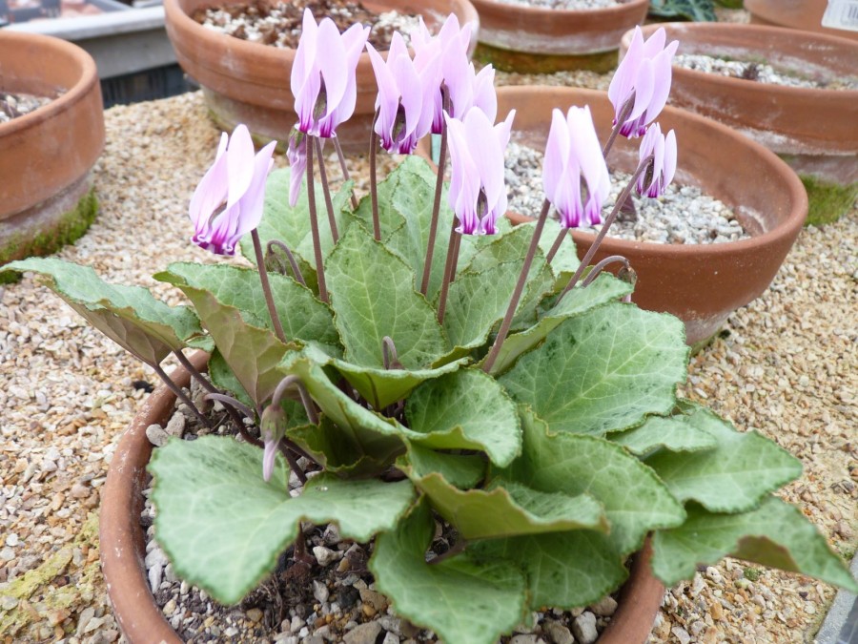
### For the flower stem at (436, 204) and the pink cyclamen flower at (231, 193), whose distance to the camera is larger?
flower stem

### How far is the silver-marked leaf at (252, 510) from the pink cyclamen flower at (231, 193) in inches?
3.5

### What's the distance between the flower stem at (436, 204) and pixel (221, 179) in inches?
3.7

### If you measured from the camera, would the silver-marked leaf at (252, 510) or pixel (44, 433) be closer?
silver-marked leaf at (252, 510)

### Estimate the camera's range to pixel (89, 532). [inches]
19.2

